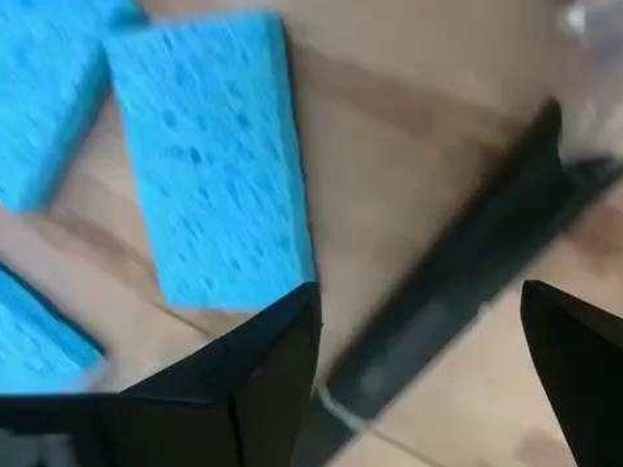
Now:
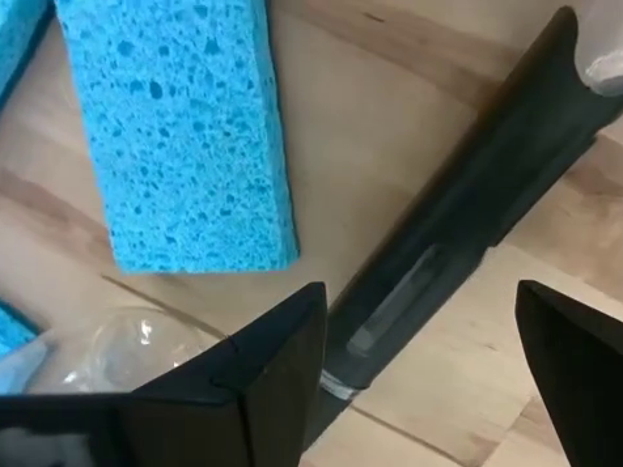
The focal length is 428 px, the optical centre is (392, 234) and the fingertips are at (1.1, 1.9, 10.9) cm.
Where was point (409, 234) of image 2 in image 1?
[420, 279]
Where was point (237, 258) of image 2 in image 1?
[265, 300]
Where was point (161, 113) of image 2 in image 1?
[200, 175]
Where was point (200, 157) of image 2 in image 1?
[233, 213]
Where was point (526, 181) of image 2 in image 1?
[523, 240]
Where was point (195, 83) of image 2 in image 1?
[228, 151]
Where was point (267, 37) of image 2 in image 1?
[291, 111]
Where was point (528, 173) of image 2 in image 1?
[524, 234]
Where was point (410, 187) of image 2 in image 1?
[422, 242]
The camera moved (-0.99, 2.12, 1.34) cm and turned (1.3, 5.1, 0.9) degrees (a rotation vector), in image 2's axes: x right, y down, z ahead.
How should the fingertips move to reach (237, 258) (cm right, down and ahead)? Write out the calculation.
In image 1: (265, 300)
Lens distortion: small
With the camera's turn undone = (265, 300) rotated by (-1.3, -5.1, -0.9) degrees = (223, 315)
Parallax in y = 315 - 258 = 57 px
Pixels from centre = 315 - 234 = 81 px
Depth = (focal length · move down - pixels from centre · move ahead) / parallax = (428 · 2.12 - 81 · 1.34) / 57 = (907.36 - 108.54) / 57 = 798.82 / 57 = 14.0 cm
Right of the camera = (x - centre x) · depth / focal length = (237 - 392) · 14.0 / 428 = -5.1 cm
Down from the camera = (y - centre y) · depth / focal length = (258 - 234) · 14.0 / 428 = 0.8 cm
From the fingertips = (right, down, depth) - fingertips = (-5.1, 0.8, 14.0) - (1.1, 1.9, 10.9) = (-6.2, -1.1, 3.1) cm
If I closed now, would that point be between the fingertips? no
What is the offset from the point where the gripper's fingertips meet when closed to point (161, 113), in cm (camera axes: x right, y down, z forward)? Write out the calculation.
In image 1: (200, 175)
Lens distortion: small
With the camera's turn undone = (200, 175) rotated by (-1.3, -5.1, -0.9) degrees = (152, 186)
Parallax in y = 186 - 113 = 73 px
Pixels from centre = 186 - 234 = -48 px
Depth = (focal length · move down - pixels from centre · move ahead) / parallax = (428 · 2.12 - (-48) · 1.34) / 73 = (907.36 - (-64.32)) / 73 = 971.68 / 73 = 13.3 cm
Right of the camera = (x - centre x) · depth / focal length = (161 - 392) · 13.3 / 428 = -7.2 cm
Down from the camera = (y - centre y) · depth / focal length = (113 - 234) · 13.3 / 428 = -3.8 cm
From the fingertips = (right, down, depth) - fingertips = (-7.2, -3.8, 13.3) - (1.1, 1.9, 10.9) = (-8.3, -5.7, 2.4) cm
If I closed now, would that point be between the fingertips? no
